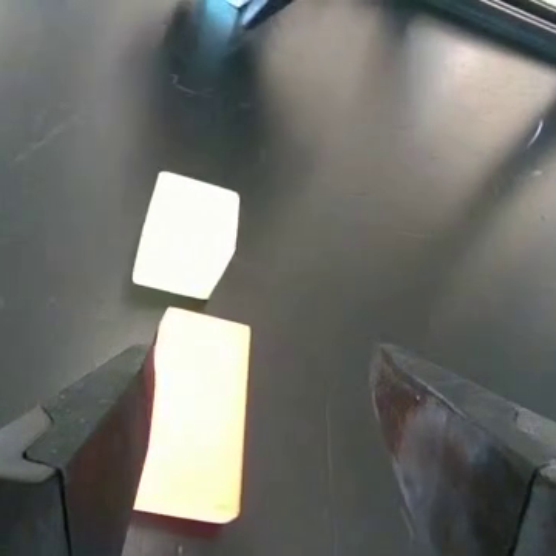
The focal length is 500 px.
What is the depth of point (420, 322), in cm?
21.3
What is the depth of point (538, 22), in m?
0.438
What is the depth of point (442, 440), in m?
0.079
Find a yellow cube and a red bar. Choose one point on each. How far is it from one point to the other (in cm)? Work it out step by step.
Yellow cube: pixel (186, 237), depth ≈ 16.3 cm
Red bar: pixel (192, 416), depth ≈ 14.2 cm
Gap across the image ≈ 5.3 cm
Depth gap = 16.3 − 14.2 = 2.1 cm
Distance = √(gap across the image² + depth gap²) = √(5.3² + 2.1²) = 5.7 cm
